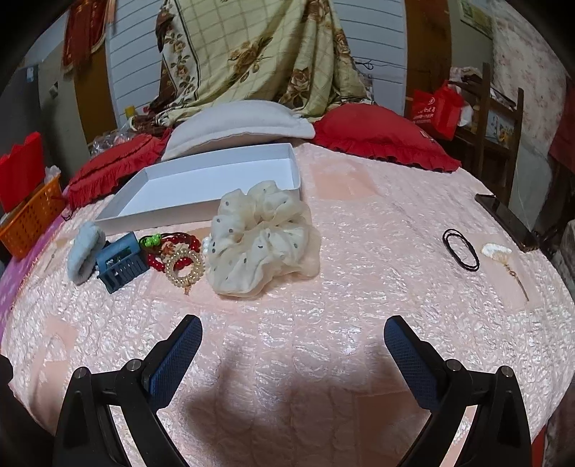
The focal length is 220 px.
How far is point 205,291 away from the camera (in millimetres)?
193

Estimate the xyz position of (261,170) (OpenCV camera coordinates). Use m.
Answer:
(-0.050, -0.153, 0.378)

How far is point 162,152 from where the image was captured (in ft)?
1.459

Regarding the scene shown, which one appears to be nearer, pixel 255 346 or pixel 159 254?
pixel 255 346

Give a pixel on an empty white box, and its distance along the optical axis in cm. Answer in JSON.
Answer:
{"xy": [201, 187], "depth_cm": 35.0}

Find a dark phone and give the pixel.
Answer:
(506, 219)

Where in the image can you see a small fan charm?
(501,253)

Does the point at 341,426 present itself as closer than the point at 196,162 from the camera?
Yes

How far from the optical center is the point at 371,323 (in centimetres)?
16.1

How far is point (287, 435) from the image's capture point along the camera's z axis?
10.5cm

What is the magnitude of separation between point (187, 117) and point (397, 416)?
1070 mm

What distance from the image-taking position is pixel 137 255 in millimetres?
199

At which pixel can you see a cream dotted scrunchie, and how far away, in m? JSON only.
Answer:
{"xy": [261, 237], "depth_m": 0.184}

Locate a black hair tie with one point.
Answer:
[461,249]

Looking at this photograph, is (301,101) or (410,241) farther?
(301,101)

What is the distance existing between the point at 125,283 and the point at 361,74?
1303mm

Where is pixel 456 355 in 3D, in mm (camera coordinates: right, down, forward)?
(135, 81, 128)

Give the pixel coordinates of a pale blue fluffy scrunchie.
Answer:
(84, 252)

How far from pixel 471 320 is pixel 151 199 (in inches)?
19.25

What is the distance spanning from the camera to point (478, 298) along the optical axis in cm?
16.1

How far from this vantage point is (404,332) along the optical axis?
8.7 centimetres

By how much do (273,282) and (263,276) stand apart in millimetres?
23

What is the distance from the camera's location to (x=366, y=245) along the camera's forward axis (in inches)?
8.87
